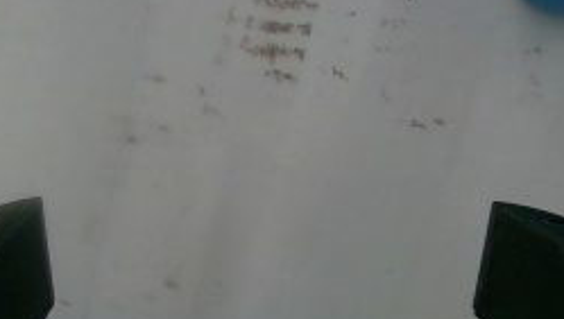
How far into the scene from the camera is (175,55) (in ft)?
0.76

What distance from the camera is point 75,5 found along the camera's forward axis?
0.743 ft

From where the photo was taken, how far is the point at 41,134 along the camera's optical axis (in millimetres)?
232

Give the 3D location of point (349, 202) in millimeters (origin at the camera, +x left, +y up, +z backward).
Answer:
(-32, -21, -246)

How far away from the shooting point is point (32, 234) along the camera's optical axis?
0.08 meters

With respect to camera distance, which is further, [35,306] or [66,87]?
[66,87]

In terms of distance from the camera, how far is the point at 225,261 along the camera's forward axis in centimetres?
24.5

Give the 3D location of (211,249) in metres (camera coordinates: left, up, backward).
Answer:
(0.036, -0.046, -0.244)

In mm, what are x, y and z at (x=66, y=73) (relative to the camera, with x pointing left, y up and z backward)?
(104, 42, -229)

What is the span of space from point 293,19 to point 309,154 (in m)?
0.06

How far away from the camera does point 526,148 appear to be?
0.25m

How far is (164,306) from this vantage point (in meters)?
0.25

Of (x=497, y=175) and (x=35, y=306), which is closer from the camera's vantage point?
(x=35, y=306)

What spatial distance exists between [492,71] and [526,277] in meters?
0.18

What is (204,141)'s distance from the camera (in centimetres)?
23.8

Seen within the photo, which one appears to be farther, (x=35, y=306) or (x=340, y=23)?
(x=340, y=23)

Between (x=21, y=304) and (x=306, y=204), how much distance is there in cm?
17.9

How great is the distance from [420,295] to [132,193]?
153 mm

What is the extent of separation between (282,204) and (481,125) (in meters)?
0.10

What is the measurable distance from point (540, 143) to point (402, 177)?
0.214ft

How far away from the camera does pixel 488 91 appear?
24.5cm
